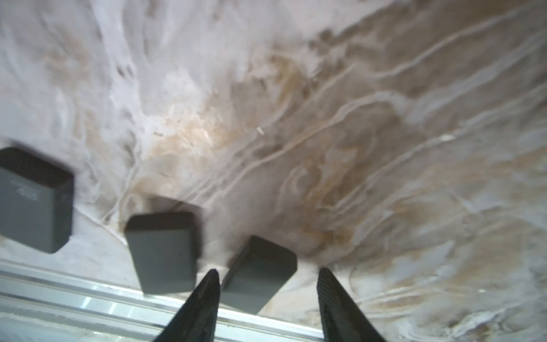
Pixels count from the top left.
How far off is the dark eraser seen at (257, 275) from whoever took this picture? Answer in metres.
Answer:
0.090 metres or so.
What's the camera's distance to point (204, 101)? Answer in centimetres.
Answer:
Maybe 6.3 centimetres.
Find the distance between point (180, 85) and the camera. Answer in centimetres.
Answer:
About 6.1 centimetres.
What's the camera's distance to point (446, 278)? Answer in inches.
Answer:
About 3.8 inches from the camera.
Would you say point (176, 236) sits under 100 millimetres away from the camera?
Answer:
Yes.
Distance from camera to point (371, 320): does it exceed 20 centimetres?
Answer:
No.
